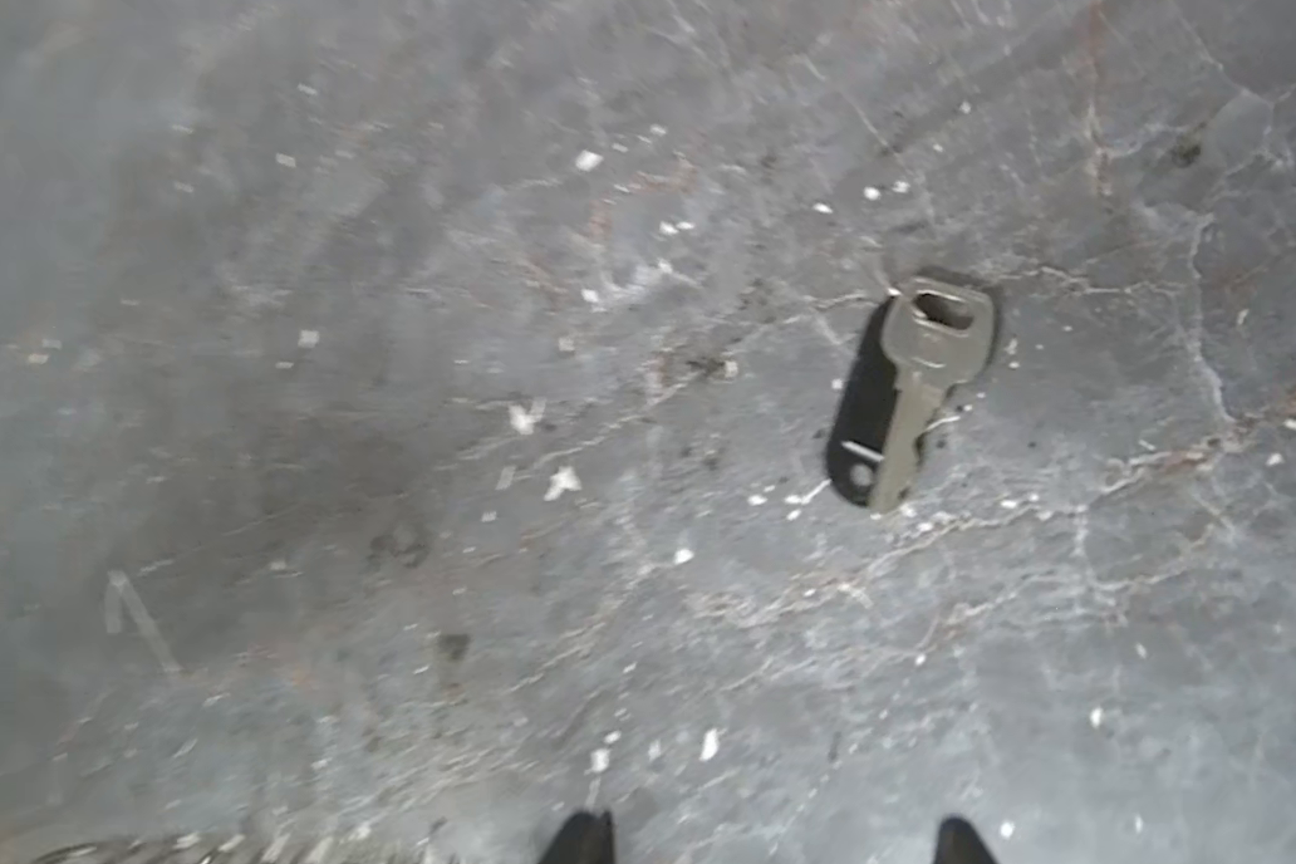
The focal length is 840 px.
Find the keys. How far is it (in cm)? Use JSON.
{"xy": [912, 393], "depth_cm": 19.6}
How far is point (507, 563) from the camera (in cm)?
25.6
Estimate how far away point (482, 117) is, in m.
0.28
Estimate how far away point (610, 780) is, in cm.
23.1
